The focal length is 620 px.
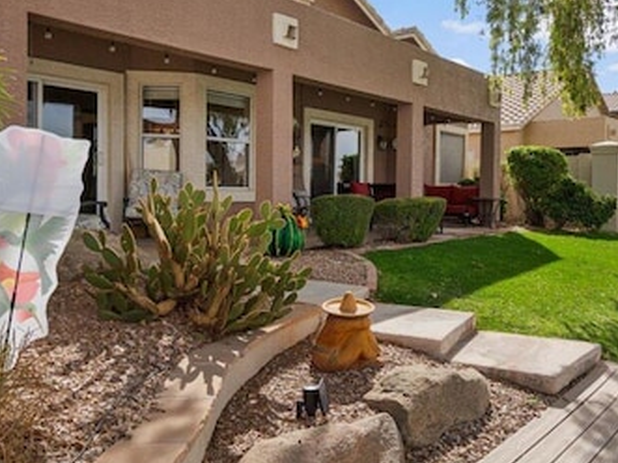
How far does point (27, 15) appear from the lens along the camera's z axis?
6761 mm

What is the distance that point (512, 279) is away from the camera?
8.74 metres

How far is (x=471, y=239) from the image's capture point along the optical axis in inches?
475

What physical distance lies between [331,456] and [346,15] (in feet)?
42.9

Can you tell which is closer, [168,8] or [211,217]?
[211,217]

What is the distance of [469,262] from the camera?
31.5ft

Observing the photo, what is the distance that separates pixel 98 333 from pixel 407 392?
6.64 ft

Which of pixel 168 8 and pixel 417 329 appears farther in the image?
pixel 168 8

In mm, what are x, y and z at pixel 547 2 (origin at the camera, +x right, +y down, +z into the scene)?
(4505, -4315, 11001)

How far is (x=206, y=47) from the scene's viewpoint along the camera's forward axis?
8.46m

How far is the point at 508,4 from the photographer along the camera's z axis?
10593mm

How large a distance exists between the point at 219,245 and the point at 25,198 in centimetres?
151

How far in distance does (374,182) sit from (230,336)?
11.6m

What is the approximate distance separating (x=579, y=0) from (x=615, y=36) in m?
1.09

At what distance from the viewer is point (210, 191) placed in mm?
11178

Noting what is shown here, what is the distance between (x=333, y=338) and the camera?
4646 millimetres

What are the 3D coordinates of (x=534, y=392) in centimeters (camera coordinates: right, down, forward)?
(177, 126, 469)

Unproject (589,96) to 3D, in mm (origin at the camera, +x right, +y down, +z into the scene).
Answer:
(5865, -2834, 12191)

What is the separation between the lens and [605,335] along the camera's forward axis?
6402mm

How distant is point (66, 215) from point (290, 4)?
23.5ft

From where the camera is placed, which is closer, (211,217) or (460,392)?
(460,392)

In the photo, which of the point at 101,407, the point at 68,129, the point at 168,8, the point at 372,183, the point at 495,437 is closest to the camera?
the point at 101,407

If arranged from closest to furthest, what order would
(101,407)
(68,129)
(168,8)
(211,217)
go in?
1. (101,407)
2. (211,217)
3. (168,8)
4. (68,129)
